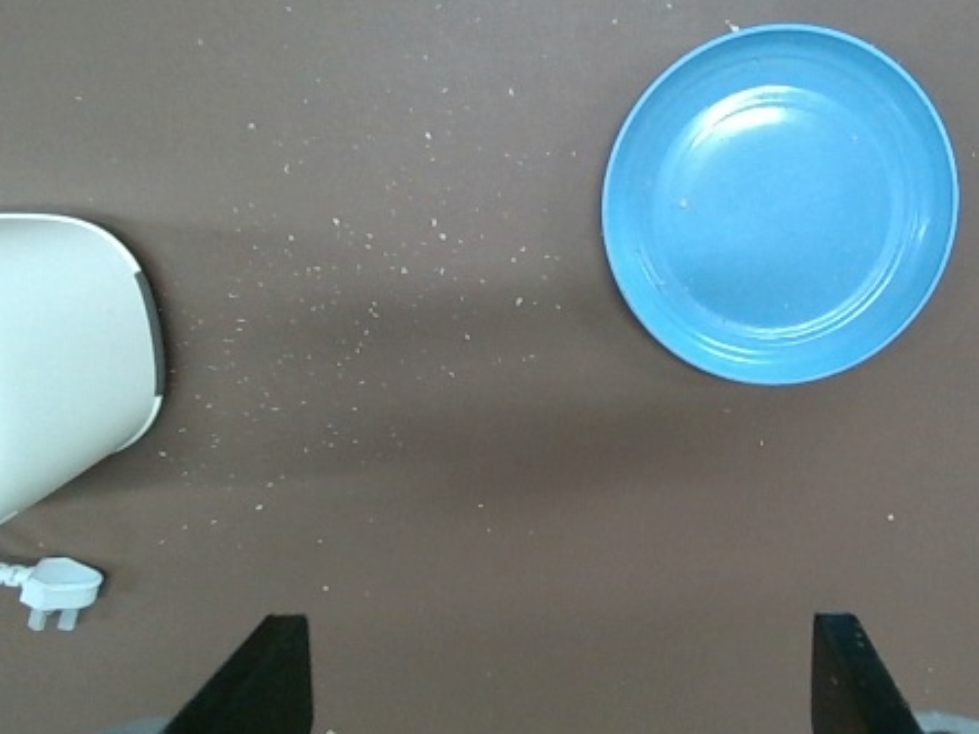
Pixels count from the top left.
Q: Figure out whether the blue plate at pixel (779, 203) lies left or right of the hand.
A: Right
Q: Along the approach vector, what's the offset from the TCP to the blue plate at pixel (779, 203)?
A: Approx. 333 mm
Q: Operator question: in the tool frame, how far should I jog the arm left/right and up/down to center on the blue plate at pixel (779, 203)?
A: Right: 101 mm and up: 95 mm
